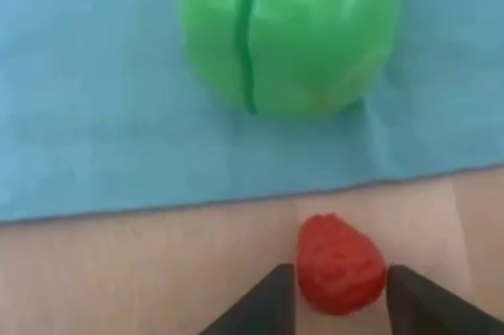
the red toy berry est. width:
2.3 cm
sensor-to-red toy berry distance:
10.7 cm
